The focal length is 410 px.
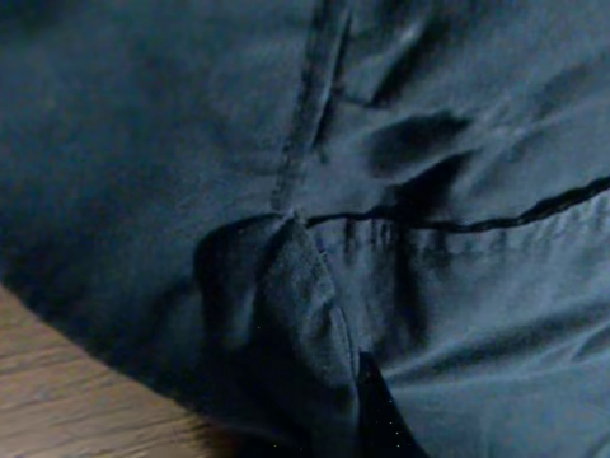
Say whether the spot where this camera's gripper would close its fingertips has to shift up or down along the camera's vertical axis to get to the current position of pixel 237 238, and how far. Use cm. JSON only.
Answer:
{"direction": "up", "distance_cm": 3.1}

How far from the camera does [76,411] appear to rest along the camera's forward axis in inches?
3.91

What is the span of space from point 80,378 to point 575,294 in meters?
0.161

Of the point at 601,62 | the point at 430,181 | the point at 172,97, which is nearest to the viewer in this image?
the point at 172,97

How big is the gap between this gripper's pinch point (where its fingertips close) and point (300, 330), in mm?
18

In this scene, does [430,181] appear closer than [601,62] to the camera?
Yes

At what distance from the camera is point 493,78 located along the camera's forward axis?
133 millimetres

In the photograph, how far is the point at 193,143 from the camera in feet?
0.345

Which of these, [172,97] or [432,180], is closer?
[172,97]

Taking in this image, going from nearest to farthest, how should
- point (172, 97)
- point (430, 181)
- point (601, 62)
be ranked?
point (172, 97) < point (430, 181) < point (601, 62)

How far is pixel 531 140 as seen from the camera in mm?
140

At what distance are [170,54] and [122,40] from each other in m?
0.011

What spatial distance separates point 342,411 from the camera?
106 mm

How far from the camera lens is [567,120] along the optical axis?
145 mm

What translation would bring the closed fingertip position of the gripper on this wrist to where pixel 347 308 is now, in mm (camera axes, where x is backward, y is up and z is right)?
(-23, 11, 6)

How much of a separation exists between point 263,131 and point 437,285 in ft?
0.230

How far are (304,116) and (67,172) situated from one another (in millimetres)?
59

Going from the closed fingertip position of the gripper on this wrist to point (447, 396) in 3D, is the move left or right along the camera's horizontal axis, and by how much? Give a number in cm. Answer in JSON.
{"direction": "right", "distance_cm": 4.2}

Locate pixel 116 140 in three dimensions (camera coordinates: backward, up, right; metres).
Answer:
(-0.100, 0.021, -0.044)

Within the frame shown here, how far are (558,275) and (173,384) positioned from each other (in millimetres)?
133

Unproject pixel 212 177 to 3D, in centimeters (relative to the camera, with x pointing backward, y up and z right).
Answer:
(-10.7, 1.3, -2.3)

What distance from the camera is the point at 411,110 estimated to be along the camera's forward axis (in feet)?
0.408

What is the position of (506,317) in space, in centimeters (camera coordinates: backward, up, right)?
(-13.6, -3.0, 6.9)

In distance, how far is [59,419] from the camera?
9.8 cm

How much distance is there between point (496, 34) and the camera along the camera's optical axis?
13.2 cm

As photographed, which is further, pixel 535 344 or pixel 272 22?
pixel 535 344
